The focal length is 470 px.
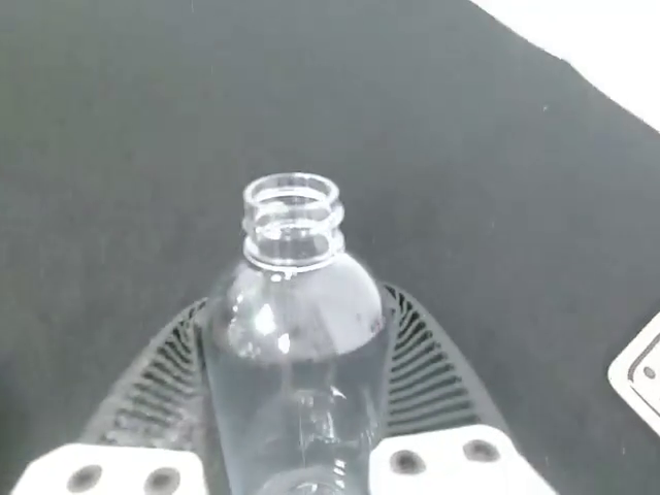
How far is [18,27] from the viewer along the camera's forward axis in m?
0.258
